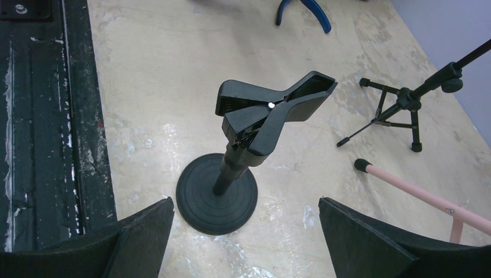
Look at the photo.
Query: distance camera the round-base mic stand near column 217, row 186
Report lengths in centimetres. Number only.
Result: 30.6
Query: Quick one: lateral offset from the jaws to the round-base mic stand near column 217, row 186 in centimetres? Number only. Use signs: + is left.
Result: 3.6
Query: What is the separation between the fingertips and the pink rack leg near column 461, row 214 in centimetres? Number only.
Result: 25.8
